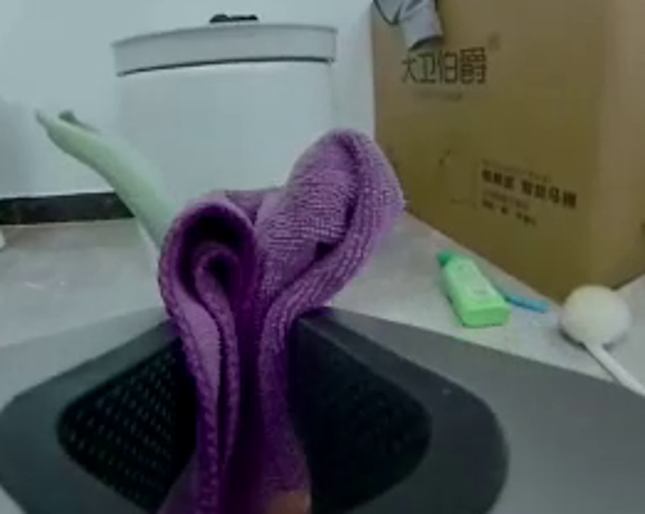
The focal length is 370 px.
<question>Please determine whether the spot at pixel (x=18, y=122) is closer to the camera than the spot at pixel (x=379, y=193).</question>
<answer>No</answer>
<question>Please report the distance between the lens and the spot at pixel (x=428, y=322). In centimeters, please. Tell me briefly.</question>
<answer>About 66.0 centimetres from the camera.</answer>
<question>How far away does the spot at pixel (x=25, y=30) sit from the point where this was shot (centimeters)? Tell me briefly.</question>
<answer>Around 75.6 centimetres.</answer>
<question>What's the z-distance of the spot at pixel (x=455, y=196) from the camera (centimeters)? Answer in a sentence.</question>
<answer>The depth is 89.2 centimetres.</answer>
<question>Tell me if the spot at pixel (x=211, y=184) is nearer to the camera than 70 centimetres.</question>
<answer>Yes</answer>
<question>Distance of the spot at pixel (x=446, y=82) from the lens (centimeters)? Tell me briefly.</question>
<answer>Maybe 80.1 centimetres.</answer>
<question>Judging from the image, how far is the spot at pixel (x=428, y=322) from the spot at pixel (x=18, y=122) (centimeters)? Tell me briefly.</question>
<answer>123.4 centimetres or so.</answer>
